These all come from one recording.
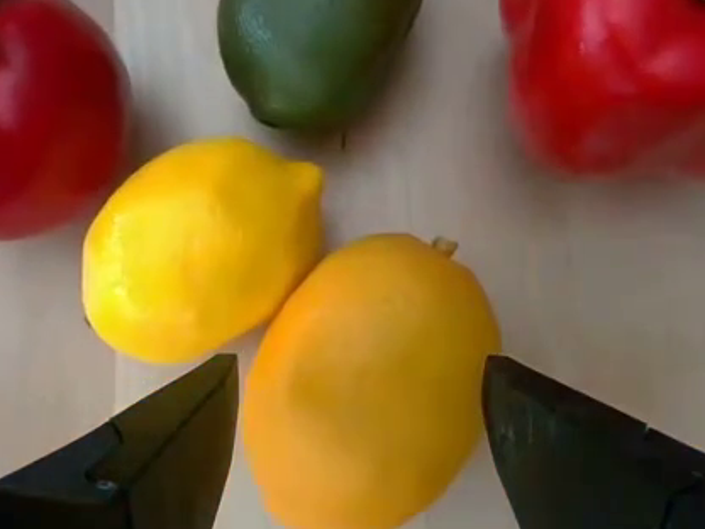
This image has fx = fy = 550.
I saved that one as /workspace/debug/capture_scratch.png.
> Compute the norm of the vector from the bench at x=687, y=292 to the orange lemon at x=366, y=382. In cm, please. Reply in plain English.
11.1 centimetres or so.
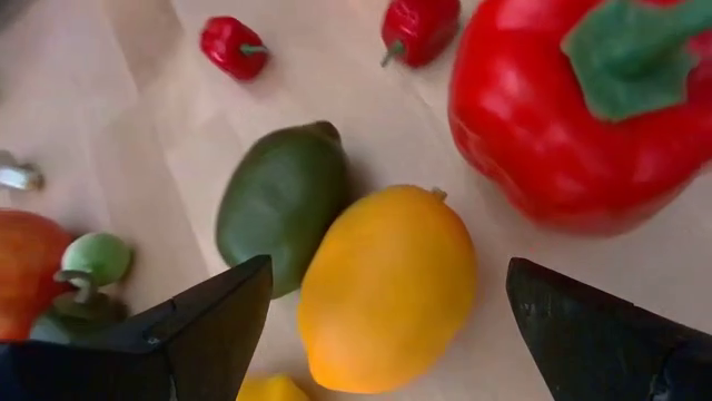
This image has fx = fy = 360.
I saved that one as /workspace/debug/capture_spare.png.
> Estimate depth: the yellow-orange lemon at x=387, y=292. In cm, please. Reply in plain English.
Somewhere near 10.7 centimetres.
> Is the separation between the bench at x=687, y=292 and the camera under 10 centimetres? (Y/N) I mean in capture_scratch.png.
N.
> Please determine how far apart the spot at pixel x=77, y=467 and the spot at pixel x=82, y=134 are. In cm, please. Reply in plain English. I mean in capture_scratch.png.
That's roughly 10.3 centimetres.
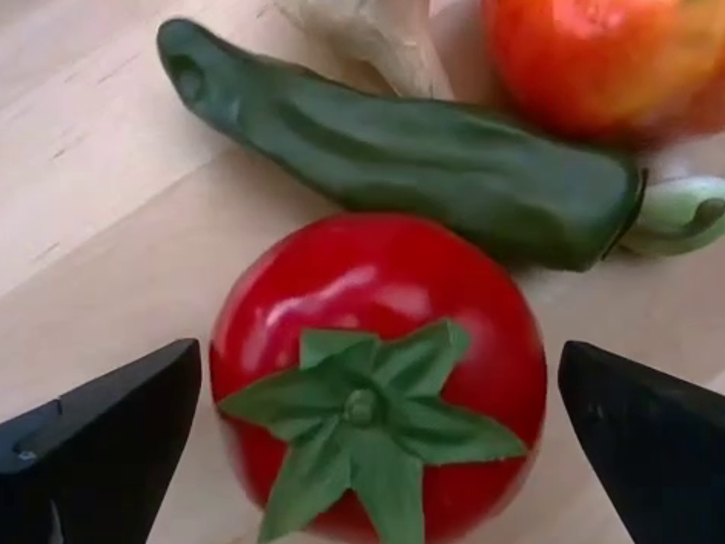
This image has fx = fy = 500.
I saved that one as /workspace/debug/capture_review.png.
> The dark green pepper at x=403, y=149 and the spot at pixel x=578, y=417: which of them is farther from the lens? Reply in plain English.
The dark green pepper at x=403, y=149, by depth.
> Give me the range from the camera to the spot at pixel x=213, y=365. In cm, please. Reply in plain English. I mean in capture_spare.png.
About 7.2 centimetres from the camera.
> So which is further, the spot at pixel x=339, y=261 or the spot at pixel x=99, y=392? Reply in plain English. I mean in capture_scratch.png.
It would be the spot at pixel x=99, y=392.
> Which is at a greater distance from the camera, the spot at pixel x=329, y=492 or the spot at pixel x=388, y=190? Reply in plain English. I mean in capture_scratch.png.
The farther one is the spot at pixel x=388, y=190.
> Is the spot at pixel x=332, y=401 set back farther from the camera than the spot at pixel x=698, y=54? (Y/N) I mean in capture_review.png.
N.
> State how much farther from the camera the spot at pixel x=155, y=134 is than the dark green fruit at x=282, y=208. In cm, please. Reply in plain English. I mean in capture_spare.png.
Around 9.7 centimetres deeper.
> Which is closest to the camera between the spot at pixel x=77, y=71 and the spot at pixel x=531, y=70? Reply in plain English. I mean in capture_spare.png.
The spot at pixel x=531, y=70.
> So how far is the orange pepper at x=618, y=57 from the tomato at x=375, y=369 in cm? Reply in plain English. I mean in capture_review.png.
Straight line: 8.4 centimetres.
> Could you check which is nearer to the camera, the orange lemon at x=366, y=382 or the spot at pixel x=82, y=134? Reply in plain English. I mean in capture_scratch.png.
The orange lemon at x=366, y=382 sits closer.
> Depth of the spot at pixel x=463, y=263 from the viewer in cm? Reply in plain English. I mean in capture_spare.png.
It's roughly 11.4 centimetres from the lens.
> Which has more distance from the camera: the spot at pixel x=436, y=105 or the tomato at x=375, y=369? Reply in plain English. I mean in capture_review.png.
The spot at pixel x=436, y=105 is further away.
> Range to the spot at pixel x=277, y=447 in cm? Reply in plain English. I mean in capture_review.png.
8.5 centimetres or so.
